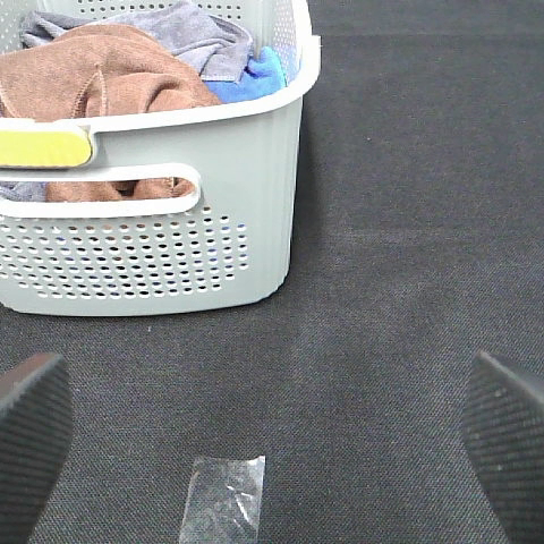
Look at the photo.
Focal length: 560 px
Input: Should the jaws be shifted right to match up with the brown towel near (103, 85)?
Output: nope
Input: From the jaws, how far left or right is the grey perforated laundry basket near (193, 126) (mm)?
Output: 36 millimeters left
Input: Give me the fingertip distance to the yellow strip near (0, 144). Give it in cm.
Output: around 22.0 centimeters
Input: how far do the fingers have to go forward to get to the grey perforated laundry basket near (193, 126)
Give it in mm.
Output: around 187 millimeters
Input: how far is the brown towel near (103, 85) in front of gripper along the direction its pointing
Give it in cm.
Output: around 29.7 centimeters
